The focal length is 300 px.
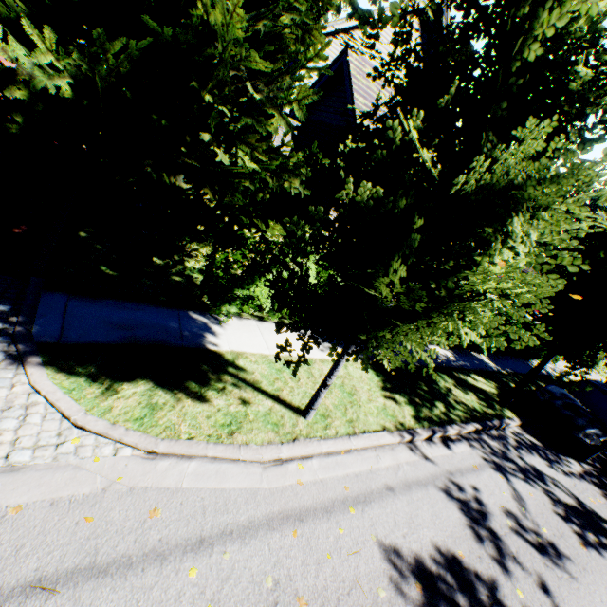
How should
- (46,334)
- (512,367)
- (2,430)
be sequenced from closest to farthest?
1. (2,430)
2. (46,334)
3. (512,367)

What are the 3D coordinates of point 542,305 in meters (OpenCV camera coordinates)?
(2.14, 0.02, 2.73)

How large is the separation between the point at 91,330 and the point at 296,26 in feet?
19.5

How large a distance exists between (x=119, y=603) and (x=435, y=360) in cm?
911

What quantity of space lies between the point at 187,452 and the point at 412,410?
4761 mm

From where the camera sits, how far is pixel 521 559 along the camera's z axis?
15.0ft

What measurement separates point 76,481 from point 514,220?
16.4 ft

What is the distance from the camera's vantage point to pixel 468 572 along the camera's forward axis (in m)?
4.02

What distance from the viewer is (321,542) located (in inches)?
139

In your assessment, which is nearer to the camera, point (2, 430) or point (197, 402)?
point (2, 430)

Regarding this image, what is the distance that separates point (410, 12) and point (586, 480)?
19.8 meters

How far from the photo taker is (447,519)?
15.2ft

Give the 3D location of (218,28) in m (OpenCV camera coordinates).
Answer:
(-1.05, -3.41, 3.77)

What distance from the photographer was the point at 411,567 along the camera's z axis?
375 cm

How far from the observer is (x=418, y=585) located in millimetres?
3602

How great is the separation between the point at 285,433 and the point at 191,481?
147cm

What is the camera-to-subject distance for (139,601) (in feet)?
8.19

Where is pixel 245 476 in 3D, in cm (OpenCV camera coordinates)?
(-73, 217, 380)

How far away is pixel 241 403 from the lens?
464 centimetres

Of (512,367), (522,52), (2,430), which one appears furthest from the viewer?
(512,367)

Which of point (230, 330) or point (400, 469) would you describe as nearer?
point (400, 469)

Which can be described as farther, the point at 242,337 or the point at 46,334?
the point at 242,337

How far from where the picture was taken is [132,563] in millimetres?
2668
